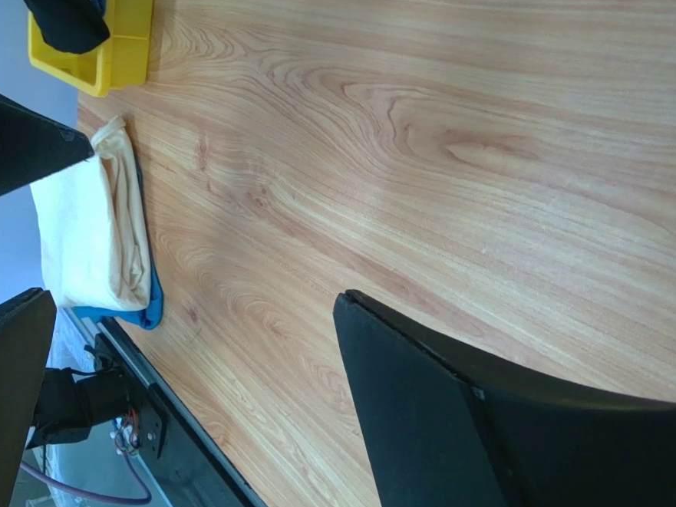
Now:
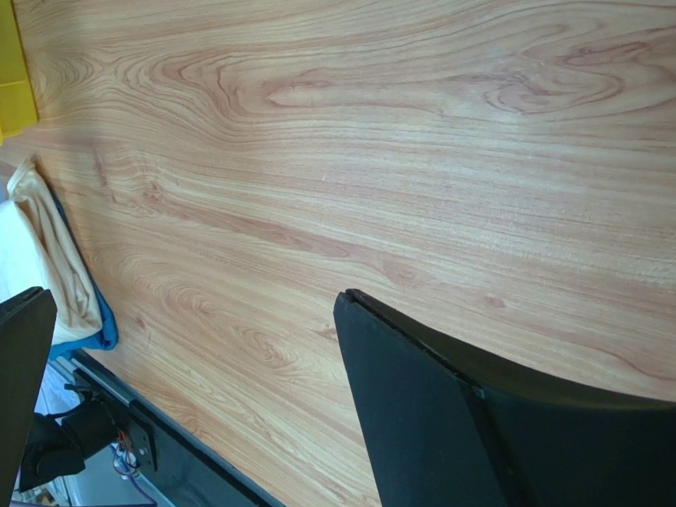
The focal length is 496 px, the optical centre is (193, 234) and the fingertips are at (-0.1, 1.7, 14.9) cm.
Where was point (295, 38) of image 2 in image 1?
[511, 97]
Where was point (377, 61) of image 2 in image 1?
[612, 153]
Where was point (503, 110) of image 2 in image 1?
out of view
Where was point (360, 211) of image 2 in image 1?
[517, 298]
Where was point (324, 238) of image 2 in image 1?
[459, 310]
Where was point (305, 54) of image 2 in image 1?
[516, 116]
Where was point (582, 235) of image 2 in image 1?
out of view
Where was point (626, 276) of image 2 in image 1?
out of view
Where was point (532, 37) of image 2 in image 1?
out of view
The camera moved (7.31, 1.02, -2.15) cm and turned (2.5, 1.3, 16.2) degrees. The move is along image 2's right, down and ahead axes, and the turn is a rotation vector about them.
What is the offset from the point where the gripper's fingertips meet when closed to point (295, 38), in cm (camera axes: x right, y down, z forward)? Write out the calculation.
Match in image 1: (511, 97)
Lens distortion: small
Without the rotation = (511, 97) rotated by (-2.5, -1.3, -16.2) degrees = (445, 42)
Parallax in x = 445 - 295 = 150 px
Pixels from centre = 445 - 193 = 252 px
Depth = (focal length × move right - pixels from centre × move ahead) / parallax = (496 × 7.31 - 252 × (-2.15)) / 150 = (3625.76 - (-541.8)) / 150 = 4167.56 / 150 = 27.8 cm
Right of the camera = (x - centre x) × depth / focal length = (295 - 193) × 27.8 / 496 = 5.7 cm
Down from the camera = (y - centre y) × depth / focal length = (38 - 234) × 27.8 / 496 = -11.0 cm
Offset = (right, down, depth) - fingertips = (5.7, -11.0, 27.8) - (-0.1, 1.7, 14.9) = (5.8, -12.7, 12.9) cm
Between the fingers? no
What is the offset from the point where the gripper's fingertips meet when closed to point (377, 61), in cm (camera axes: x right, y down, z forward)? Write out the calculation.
Match in image 1: (612, 153)
Lens distortion: small
Without the rotation = (612, 153) rotated by (-2.5, -1.3, -16.2) degrees = (554, 67)
Parallax in x = 554 - 377 = 177 px
Pixels from centre = 554 - 193 = 361 px
Depth = (focal length × move right - pixels from centre × move ahead) / parallax = (496 × 7.31 - 361 × (-2.15)) / 177 = (3625.76 - (-776.15)) / 177 = 4401.91 / 177 = 24.9 cm
Right of the camera = (x - centre x) × depth / focal length = (377 - 193) × 24.9 / 496 = 9.2 cm
Down from the camera = (y - centre y) × depth / focal length = (61 - 234) × 24.9 / 496 = -8.7 cm
Offset = (right, down, depth) - fingertips = (9.2, -8.7, 24.9) - (-0.1, 1.7, 14.9) = (9.3, -10.4, 10.0) cm
Between the fingers? no
